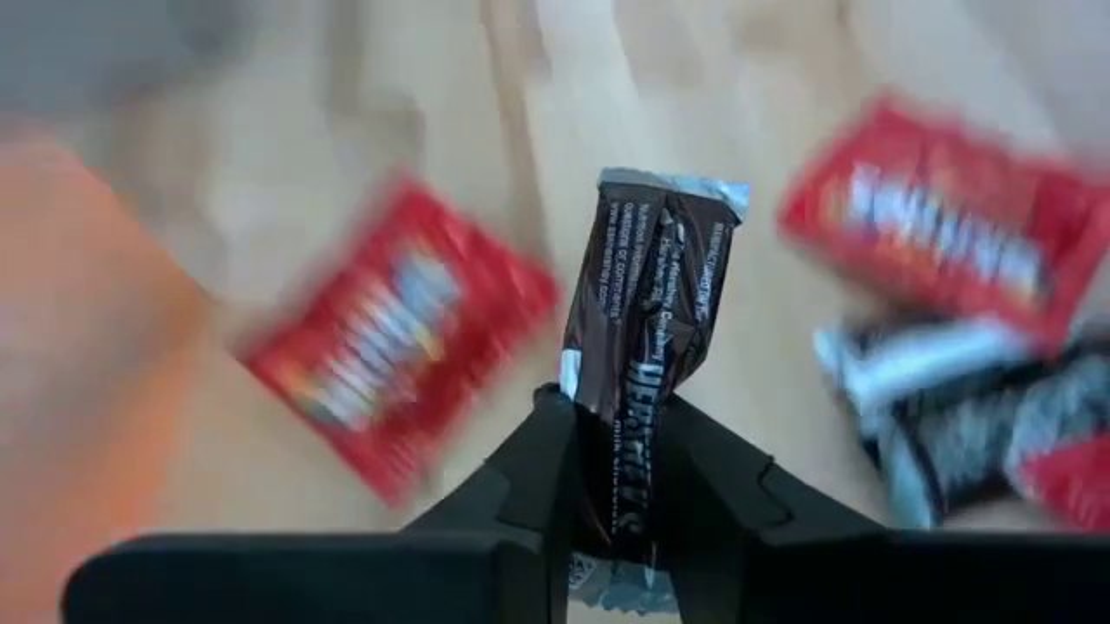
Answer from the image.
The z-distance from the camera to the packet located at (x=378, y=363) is 17.1 centimeters.
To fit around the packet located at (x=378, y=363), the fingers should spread 8.1 centimeters.
